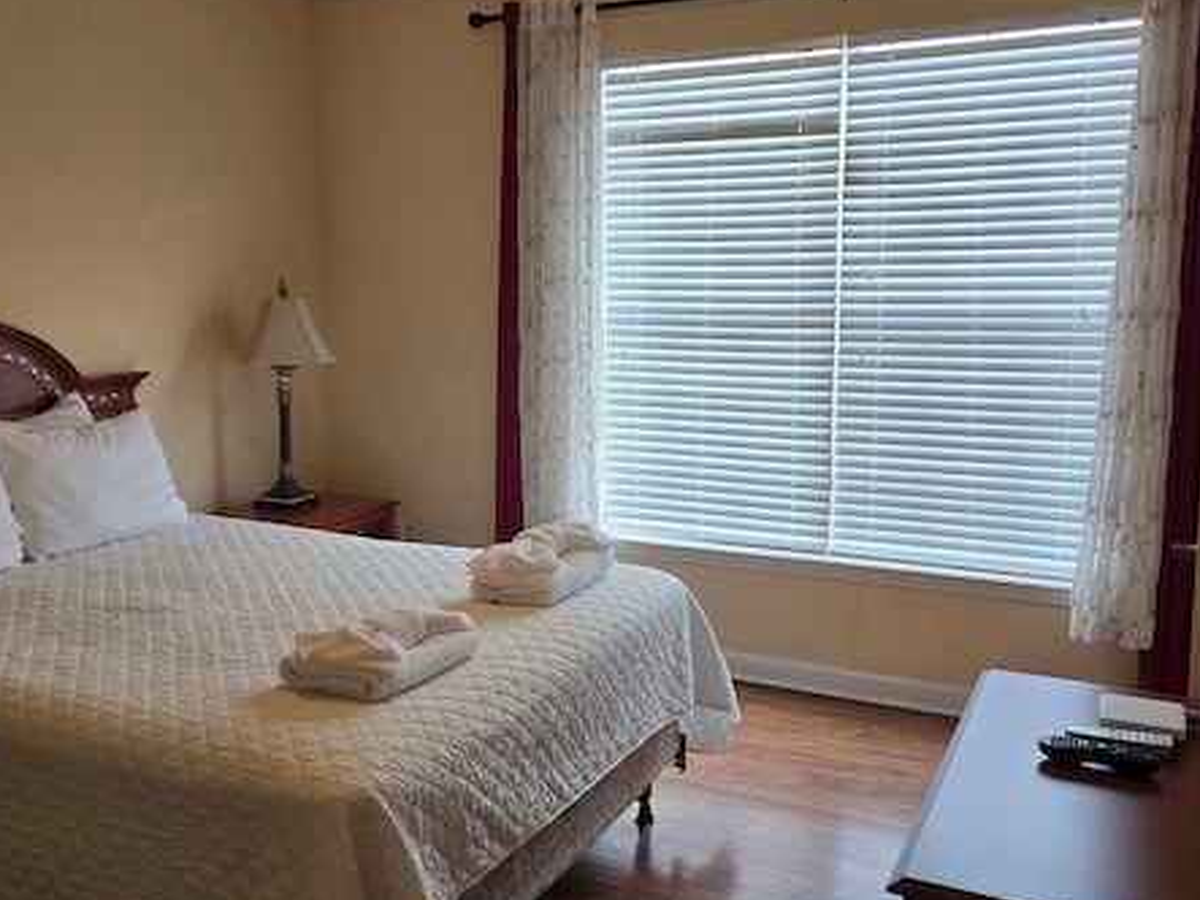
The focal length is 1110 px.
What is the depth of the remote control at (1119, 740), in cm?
190.0
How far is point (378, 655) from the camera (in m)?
2.156
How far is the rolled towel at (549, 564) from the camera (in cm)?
274.2
